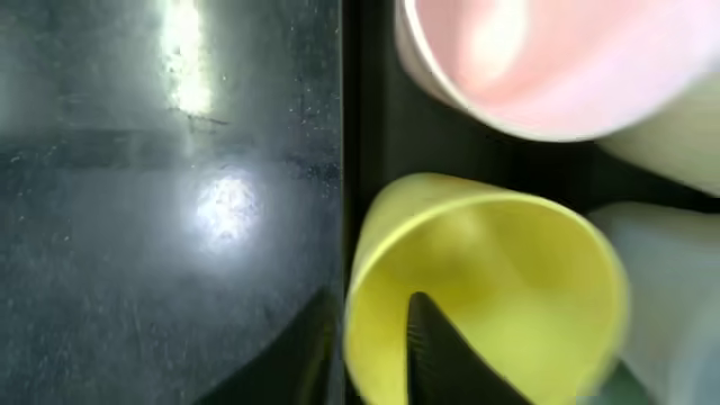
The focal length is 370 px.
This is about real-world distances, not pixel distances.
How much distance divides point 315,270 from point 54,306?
13.4 cm

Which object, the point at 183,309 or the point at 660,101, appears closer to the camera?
the point at 660,101

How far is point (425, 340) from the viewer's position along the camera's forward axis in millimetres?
69

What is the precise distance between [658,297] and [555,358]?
0.044 m

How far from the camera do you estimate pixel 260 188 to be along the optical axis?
0.573ft

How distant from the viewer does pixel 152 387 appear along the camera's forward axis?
0.647ft

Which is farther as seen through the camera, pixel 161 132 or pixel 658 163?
pixel 161 132

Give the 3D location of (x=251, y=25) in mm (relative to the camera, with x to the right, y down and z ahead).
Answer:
(-44, -77, 157)

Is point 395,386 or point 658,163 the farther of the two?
point 658,163

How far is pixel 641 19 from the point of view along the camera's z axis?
0.316 feet

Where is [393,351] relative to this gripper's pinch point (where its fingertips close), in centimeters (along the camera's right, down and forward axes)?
(1.3, 1.2, 2.1)

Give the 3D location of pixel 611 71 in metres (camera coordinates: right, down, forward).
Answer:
(0.071, -0.036, 0.099)

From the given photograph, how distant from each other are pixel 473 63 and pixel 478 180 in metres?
0.054

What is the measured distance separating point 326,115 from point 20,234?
15.8 cm

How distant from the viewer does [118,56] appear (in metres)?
0.158

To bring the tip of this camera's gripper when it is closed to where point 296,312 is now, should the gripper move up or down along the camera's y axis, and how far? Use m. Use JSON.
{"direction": "down", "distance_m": 0.021}

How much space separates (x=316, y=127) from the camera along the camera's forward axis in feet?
0.555

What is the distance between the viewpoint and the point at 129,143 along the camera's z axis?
16.7 cm

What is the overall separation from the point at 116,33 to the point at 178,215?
84mm

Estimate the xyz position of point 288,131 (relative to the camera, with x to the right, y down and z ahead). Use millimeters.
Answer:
(-29, -34, 169)

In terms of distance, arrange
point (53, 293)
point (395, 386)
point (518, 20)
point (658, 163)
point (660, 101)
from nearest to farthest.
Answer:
point (660, 101) < point (395, 386) < point (658, 163) < point (518, 20) < point (53, 293)

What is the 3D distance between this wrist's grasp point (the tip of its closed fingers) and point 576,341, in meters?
0.070

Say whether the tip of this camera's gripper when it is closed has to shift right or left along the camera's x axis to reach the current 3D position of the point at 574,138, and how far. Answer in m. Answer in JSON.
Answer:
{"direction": "right", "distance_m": 0.051}

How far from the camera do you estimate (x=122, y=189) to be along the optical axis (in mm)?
171

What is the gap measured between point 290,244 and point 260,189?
31 mm

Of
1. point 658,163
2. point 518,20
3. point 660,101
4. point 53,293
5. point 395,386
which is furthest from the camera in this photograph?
point 53,293

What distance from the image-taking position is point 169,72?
0.160 m
